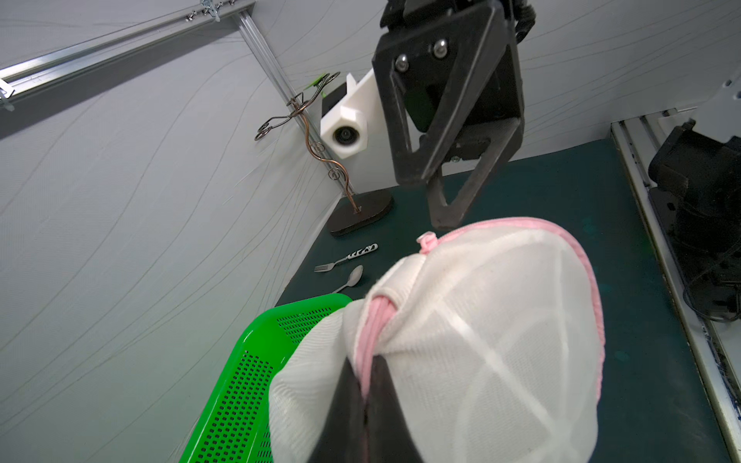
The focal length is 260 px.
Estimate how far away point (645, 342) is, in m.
0.29
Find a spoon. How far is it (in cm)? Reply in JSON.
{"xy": [356, 274], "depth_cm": 58.5}
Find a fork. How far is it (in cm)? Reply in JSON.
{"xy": [371, 248], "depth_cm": 63.5}
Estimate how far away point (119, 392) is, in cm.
44.5
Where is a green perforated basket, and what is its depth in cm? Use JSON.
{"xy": [230, 436], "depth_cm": 40.9}
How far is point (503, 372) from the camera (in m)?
0.10
